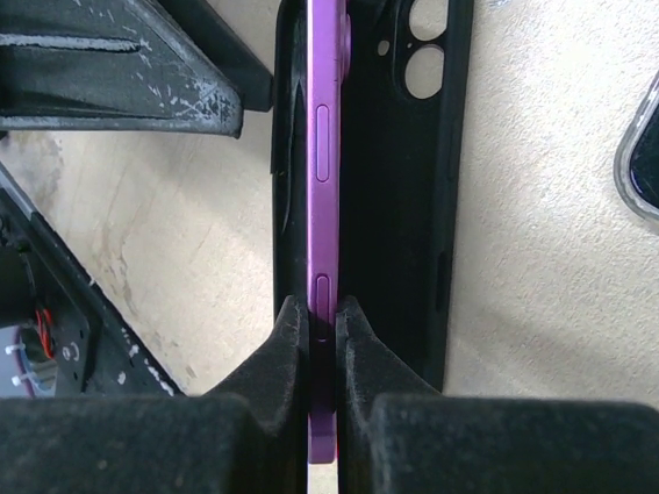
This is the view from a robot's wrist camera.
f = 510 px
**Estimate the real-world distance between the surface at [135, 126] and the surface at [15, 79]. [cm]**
3.8 centimeters

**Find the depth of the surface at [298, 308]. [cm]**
12.9 centimeters

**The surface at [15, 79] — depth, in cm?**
15.1 centimeters

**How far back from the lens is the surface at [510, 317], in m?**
0.154 meters

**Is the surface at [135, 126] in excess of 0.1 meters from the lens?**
yes

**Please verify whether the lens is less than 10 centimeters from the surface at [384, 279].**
no

